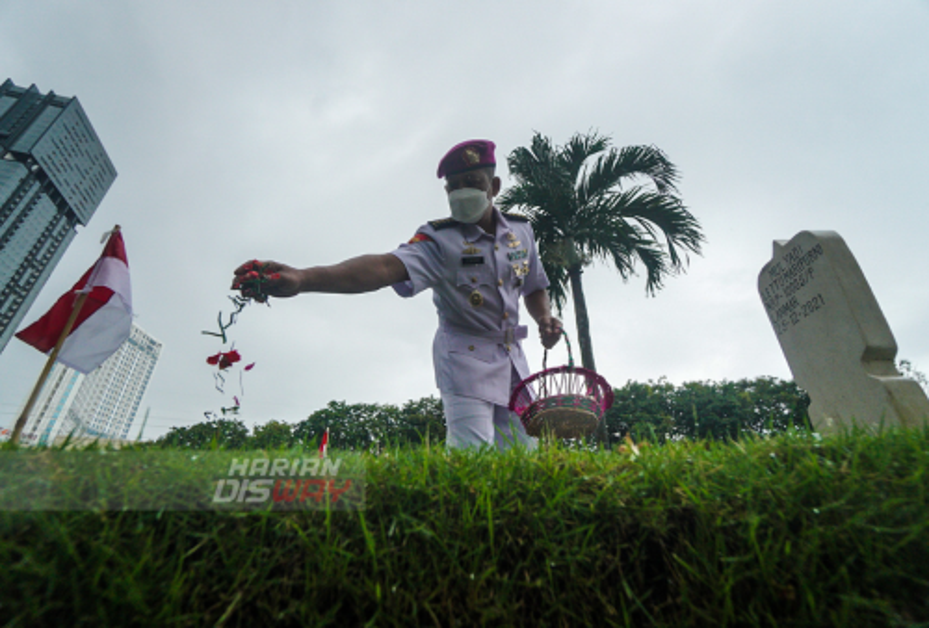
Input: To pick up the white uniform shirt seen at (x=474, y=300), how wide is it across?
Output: Approx. 0.54 m
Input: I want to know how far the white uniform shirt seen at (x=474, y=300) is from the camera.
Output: Approx. 1.99 m
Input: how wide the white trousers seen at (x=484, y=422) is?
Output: Approx. 0.33 m
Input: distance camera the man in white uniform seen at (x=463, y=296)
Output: Approx. 2.00 m
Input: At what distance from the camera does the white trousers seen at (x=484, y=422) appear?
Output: Approx. 1.86 m
